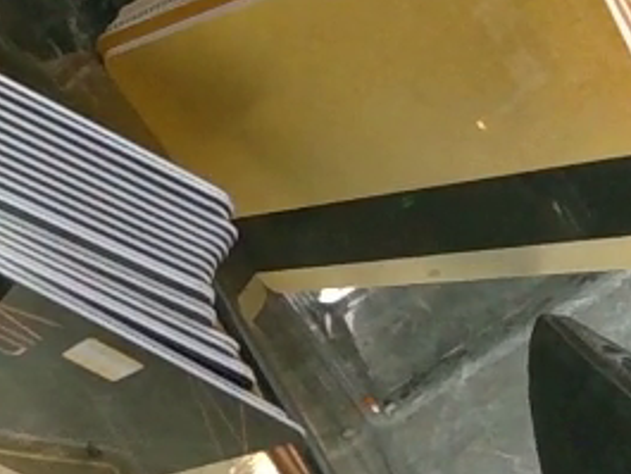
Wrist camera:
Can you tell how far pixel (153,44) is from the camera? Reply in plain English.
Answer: Somewhere near 15.8 centimeters.
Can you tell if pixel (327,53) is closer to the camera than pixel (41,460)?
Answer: Yes
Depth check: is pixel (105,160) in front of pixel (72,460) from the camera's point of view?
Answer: Yes
